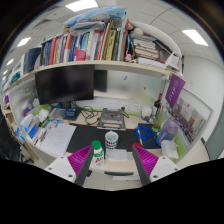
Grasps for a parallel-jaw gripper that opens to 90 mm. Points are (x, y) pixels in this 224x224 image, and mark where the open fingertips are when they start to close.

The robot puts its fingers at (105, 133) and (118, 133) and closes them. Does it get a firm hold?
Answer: No

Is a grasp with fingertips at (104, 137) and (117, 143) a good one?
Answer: Yes

